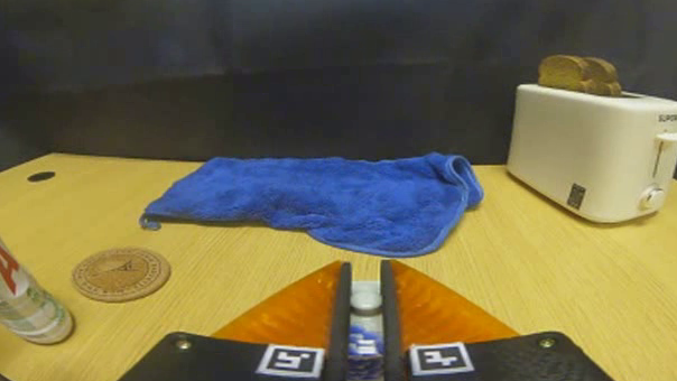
Query: i need the depth for the spot at pixel x=416, y=189
Reply in plain English.
Result: Somewhere near 446 millimeters.
Query: Can you tell how far the spot at pixel x=191, y=213 is from the camera? Reply in plain English.
Result: It's roughly 392 millimeters from the lens.
Query: how far away is the spot at pixel x=626, y=175 from the camera in this shot
Reply in plain English.
Result: About 259 millimeters.
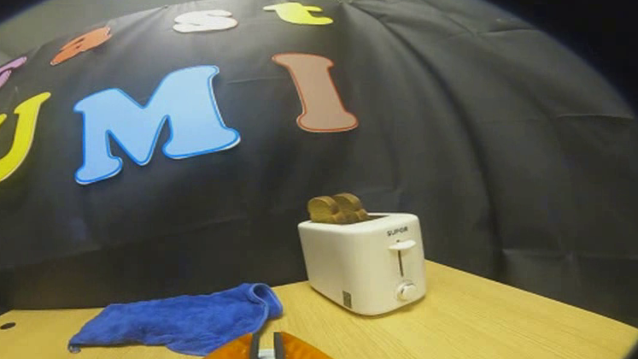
Query: i need the depth for the spot at pixel x=400, y=107
Reply in plain English.
Result: Somewhere near 613 millimeters.
Query: Can you tell how far the spot at pixel x=254, y=304 is from the camera? Reply in plain English.
Result: It's roughly 409 millimeters from the lens.
Query: how far away is the spot at pixel x=361, y=356 from the camera in this shot
Reply in plain English.
Result: About 237 millimeters.
